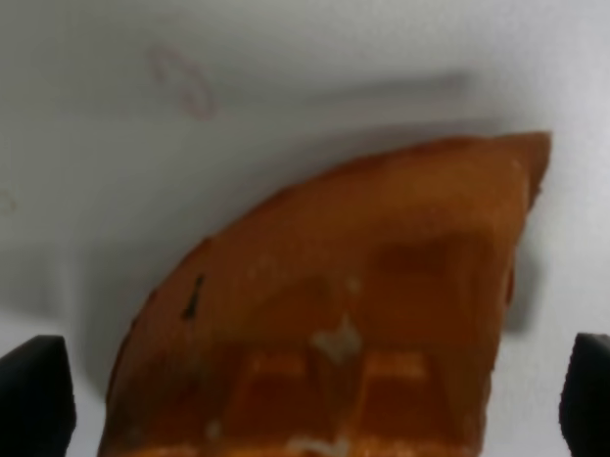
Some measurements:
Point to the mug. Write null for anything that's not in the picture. null
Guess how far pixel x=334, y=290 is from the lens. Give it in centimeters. approx. 9.7 centimeters
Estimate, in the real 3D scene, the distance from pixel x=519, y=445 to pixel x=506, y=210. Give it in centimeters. approx. 8.5 centimeters
